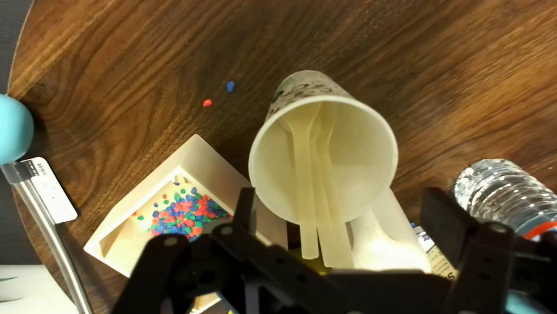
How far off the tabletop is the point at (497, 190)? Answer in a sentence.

It's 46 mm up.

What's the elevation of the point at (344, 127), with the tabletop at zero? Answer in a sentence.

It's 60 mm up.

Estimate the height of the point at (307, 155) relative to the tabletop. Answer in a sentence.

It's 79 mm up.

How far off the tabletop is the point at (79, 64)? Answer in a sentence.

It's 0 mm up.

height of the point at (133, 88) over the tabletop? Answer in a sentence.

It's 0 mm up.

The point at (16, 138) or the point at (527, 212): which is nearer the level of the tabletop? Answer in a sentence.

It's the point at (16, 138).

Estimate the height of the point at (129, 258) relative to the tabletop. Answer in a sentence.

Its height is 46 mm.

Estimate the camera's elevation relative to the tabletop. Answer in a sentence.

It's 275 mm up.

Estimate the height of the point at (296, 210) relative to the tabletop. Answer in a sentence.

It's 108 mm up.

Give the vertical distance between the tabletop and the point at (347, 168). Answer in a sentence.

It's 82 mm up.

